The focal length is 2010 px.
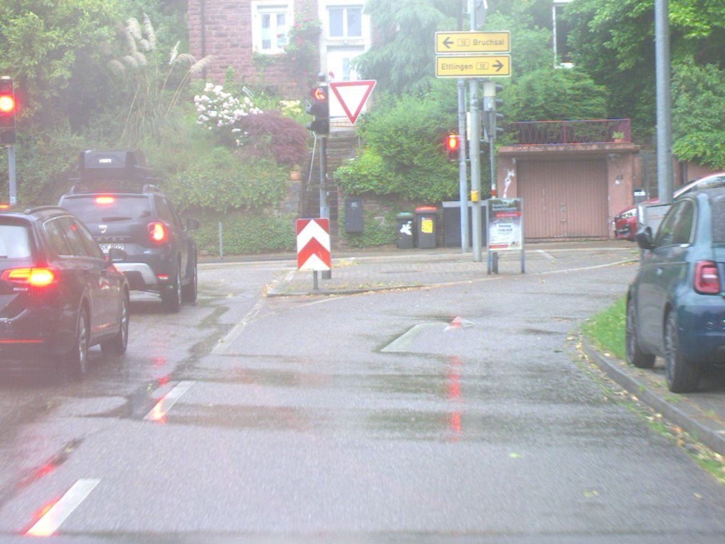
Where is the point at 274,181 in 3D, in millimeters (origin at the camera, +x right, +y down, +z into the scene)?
(-2259, -2301, 51635)

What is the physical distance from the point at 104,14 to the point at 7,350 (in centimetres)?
3699

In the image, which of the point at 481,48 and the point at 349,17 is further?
the point at 349,17

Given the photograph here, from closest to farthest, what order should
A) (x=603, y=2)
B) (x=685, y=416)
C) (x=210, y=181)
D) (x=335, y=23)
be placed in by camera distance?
(x=685, y=416) → (x=210, y=181) → (x=603, y=2) → (x=335, y=23)

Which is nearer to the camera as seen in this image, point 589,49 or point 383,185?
point 383,185

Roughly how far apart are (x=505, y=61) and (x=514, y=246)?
5.06 m

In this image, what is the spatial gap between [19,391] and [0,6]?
3759 cm

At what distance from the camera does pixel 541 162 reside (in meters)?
51.2

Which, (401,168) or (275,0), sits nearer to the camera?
(401,168)

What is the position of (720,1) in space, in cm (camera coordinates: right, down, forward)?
(933, -700, 5208)

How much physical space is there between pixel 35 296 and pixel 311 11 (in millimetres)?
44078

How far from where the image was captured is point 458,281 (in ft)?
102

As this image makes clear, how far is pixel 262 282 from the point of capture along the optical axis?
2968cm

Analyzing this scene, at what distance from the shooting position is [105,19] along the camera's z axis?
169ft

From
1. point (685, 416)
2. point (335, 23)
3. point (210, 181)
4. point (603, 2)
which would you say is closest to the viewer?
point (685, 416)

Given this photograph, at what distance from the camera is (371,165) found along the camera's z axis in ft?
169

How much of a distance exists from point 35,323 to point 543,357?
22.5 metres

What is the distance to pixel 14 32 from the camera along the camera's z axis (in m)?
52.3

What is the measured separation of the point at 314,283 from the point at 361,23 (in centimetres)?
3056

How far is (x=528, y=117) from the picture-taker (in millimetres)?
51550

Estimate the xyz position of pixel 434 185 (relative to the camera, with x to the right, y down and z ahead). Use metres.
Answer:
(1.84, -2.21, 51.65)

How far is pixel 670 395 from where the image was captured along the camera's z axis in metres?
14.6

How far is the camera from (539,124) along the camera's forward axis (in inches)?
2108
